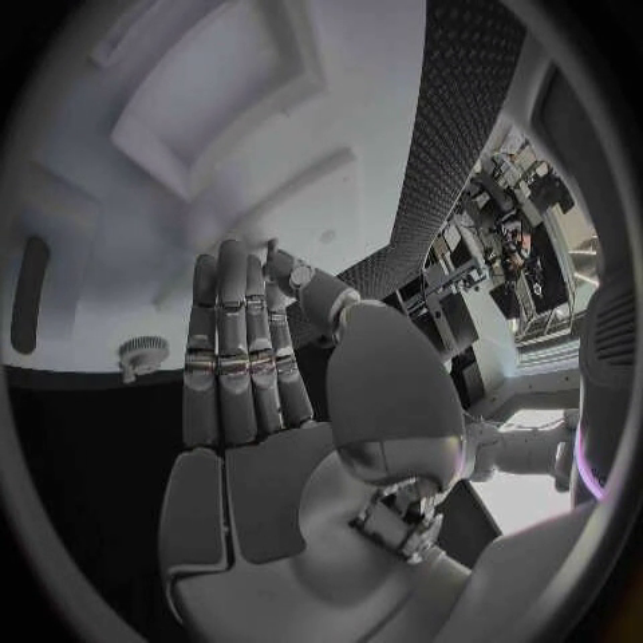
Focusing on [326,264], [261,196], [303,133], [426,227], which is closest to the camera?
[303,133]

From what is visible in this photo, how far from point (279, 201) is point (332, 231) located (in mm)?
64

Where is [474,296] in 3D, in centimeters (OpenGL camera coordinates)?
(266.1, 30.9, -231.4)

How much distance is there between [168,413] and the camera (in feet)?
0.955

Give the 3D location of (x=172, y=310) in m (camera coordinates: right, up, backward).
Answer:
(-0.132, 0.007, -0.132)

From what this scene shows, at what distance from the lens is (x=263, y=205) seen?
99mm

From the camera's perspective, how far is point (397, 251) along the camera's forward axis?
0.282 meters

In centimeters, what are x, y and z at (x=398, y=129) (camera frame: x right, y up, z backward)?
(5.3, 9.9, -8.4)

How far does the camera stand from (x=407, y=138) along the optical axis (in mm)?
92

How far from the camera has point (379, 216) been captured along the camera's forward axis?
0.542ft

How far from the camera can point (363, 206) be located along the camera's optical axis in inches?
5.63

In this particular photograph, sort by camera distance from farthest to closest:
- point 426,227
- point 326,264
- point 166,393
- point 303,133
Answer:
point 166,393 → point 426,227 → point 326,264 → point 303,133

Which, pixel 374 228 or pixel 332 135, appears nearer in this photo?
pixel 332 135

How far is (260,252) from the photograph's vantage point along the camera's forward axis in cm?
13.1

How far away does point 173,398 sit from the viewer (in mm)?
313

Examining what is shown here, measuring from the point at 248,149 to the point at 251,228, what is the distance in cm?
4.6

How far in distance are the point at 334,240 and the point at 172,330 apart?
0.189 m

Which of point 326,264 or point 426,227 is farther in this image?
point 426,227

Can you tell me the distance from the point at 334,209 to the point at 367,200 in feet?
0.110

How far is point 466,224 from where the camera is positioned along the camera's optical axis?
2.047 metres

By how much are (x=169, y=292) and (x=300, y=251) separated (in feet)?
0.382

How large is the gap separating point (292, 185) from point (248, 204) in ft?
0.092

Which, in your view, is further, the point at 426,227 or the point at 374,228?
the point at 426,227
